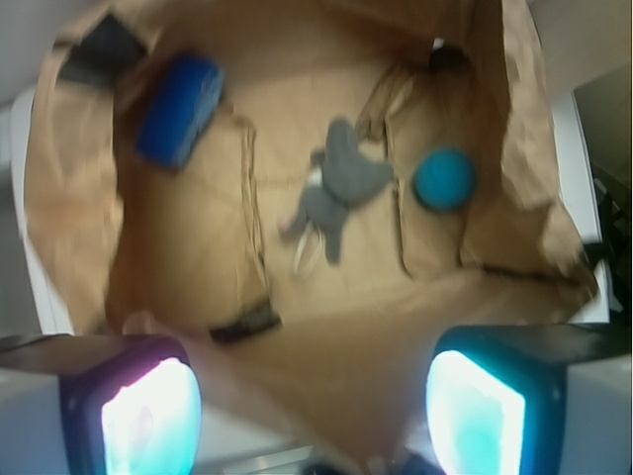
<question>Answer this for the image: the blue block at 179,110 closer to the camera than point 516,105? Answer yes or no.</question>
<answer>no</answer>
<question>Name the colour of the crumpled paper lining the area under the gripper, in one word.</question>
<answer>Brown</answer>
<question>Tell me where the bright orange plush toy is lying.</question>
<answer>The plush toy is gray, not orange; it's near the middle.</answer>
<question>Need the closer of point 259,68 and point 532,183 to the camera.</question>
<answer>point 532,183</answer>
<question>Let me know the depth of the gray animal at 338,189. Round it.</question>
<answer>8 inches</answer>
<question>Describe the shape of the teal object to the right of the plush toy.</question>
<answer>The teal object is round, like a ball.</answer>
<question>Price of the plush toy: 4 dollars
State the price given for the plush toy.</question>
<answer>4 dollars</answer>
